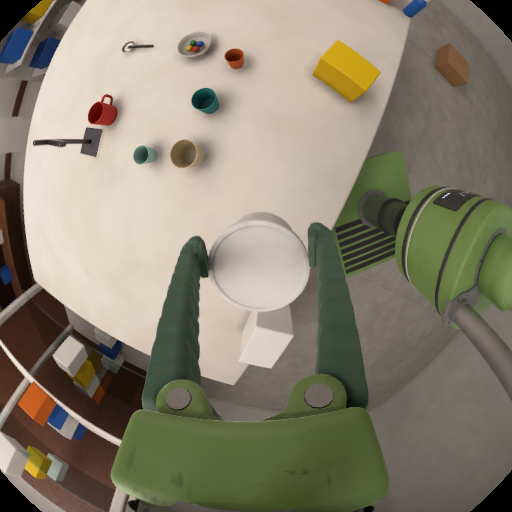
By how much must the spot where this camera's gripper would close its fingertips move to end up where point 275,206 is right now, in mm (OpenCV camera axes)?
(63, -151, 415)

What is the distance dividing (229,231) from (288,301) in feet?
0.350

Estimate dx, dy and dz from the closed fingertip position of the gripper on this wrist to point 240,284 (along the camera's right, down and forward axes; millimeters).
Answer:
(-19, 45, -4)

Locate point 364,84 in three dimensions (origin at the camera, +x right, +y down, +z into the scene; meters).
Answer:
(0.301, -0.476, 0.355)

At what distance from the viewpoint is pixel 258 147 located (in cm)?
57.2

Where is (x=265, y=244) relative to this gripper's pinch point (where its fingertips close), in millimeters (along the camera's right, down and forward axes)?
(9, 0, -26)

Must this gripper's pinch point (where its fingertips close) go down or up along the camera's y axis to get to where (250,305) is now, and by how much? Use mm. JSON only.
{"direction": "down", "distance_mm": 73}

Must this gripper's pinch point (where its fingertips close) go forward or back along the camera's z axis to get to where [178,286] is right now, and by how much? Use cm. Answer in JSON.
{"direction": "back", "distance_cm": 10.1}

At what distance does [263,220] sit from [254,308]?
0.109 meters

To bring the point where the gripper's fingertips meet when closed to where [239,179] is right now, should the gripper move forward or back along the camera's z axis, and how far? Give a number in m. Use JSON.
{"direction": "forward", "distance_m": 0.384}

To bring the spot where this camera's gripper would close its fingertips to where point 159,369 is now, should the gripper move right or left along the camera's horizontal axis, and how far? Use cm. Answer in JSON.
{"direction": "left", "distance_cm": 4.1}

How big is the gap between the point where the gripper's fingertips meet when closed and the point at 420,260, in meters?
0.430

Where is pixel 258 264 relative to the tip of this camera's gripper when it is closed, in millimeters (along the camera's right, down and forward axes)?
(2, 21, -16)

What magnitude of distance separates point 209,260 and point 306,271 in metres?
0.107

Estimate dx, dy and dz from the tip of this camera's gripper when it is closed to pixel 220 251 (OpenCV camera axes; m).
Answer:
(-0.039, 0.007, -0.020)

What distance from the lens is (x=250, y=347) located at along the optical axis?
67.6 cm

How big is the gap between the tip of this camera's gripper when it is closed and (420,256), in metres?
0.428

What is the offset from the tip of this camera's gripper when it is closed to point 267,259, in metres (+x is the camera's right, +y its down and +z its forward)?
(0.011, 0.016, -0.020)

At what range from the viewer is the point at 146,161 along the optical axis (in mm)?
532

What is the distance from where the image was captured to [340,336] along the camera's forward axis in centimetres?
7.5
